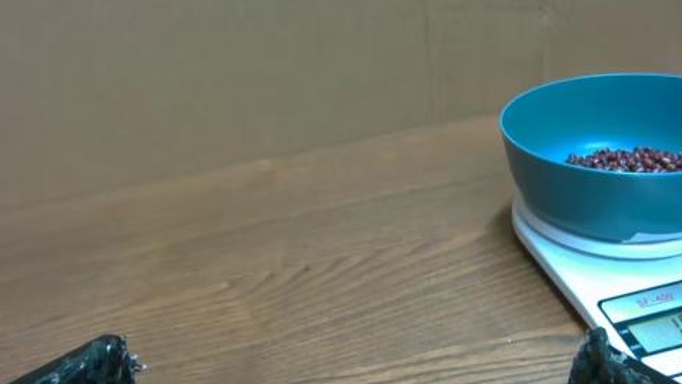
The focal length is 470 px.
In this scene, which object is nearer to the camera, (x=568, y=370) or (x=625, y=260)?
(x=568, y=370)

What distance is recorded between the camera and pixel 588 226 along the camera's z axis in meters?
0.29

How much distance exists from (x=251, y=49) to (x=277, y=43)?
0.103 ft

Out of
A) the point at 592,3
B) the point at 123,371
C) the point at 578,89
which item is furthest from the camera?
the point at 592,3

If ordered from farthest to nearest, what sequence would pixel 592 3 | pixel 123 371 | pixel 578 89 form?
pixel 592 3, pixel 578 89, pixel 123 371

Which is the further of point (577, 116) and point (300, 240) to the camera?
point (300, 240)

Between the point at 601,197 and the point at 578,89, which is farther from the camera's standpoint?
the point at 578,89

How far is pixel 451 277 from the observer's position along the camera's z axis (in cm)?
35.3

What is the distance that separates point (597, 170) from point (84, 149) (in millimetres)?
586

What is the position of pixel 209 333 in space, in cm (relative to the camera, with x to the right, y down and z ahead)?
(-9.9, 10.7, 35.3)

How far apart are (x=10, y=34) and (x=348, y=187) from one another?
16.43 inches

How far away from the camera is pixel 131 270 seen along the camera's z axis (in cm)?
44.9

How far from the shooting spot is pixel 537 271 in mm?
341

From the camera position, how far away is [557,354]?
27.6 cm

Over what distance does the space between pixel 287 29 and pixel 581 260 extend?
0.41 m

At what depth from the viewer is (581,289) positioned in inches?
11.38

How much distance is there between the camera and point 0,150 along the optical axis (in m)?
0.59

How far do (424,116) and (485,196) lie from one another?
0.20 meters

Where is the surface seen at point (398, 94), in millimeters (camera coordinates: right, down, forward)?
(75, -125, 598)

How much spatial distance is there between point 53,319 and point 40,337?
0.87 inches

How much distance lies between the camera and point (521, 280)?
0.34 meters

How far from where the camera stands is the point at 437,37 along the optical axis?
0.57 m

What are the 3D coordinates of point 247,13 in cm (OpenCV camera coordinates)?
(-10.7, -20.5, 53.9)
